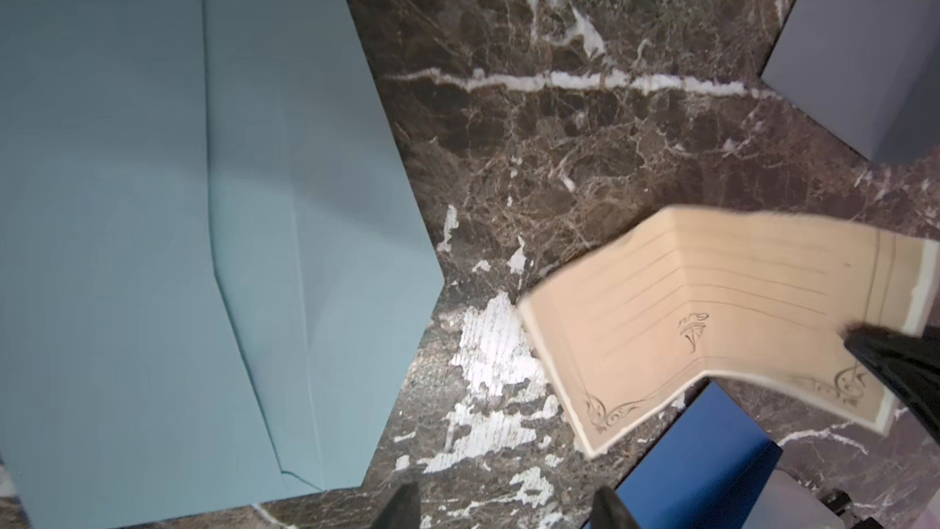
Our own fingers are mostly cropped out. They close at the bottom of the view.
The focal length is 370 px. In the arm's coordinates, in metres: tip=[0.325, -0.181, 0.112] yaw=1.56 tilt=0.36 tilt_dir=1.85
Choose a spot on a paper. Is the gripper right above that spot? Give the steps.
Paper: pixel (721, 292)
Where the gripper would land: (438, 335)
Offset right in the image ≈ 0.154 m
Offset up in the image ≈ 0.010 m
Image right, in the arm's axes = (cos(yaw), sin(yaw)) = (cos(1.56), sin(1.56)) = (0.011, 1.000)
Image up, in the arm's axes = (-sin(yaw), cos(yaw)) = (-1.000, 0.011)
Move = offset right × image right + offset up × image up = 0.154 × (0.011, 1.000) + 0.010 × (-1.000, 0.011) = (-0.008, 0.154) m
New position = tip + move = (0.325, -0.181) + (-0.008, 0.154) = (0.317, -0.027) m
Length of the move = √((-0.008)² + 0.154²) = 0.154 m
Lined up (within 0.02 m)? 0.154 ≥ 0.02, so no
